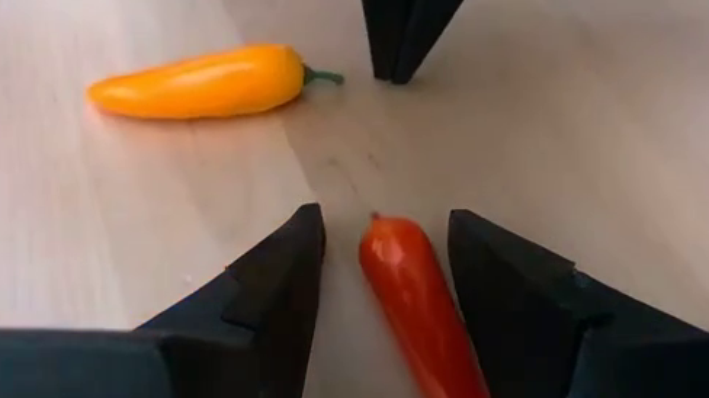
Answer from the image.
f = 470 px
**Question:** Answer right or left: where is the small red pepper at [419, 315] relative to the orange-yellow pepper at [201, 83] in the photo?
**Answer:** right

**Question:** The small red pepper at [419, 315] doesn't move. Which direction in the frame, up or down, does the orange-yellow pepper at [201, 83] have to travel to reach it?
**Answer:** down

